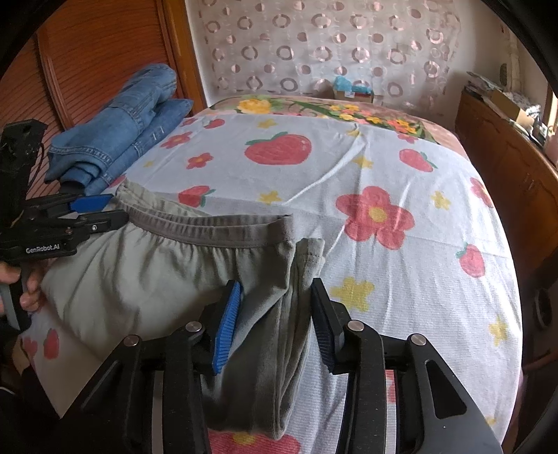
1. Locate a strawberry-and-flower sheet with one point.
<383, 167>
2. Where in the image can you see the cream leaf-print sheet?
No cream leaf-print sheet visible.
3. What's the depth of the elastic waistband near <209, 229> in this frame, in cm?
13.8
